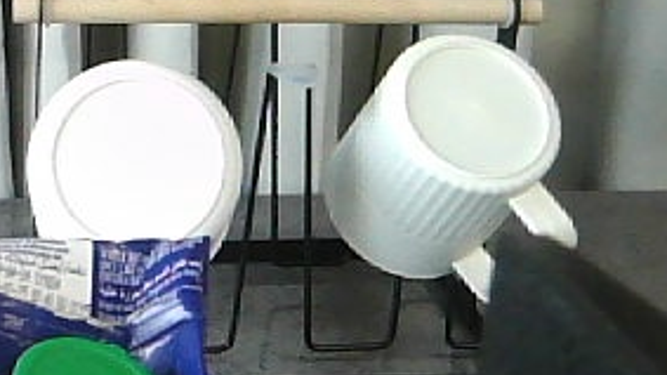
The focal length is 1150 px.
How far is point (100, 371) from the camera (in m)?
0.232
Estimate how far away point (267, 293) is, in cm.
61.3
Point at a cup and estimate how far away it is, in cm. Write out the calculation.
Position in the image: (448, 149)
Edge pixels: (366, 106), (571, 245)
Span in pixels = √((571 − 366)² + (245 − 106)²) = 248 px
Actual span ≈ 10.0 cm
Depth = focal length × actual span ÷ span in pixels = 1150 × 10.0 ÷ 248 = 46.4 cm
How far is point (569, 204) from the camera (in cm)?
75.1
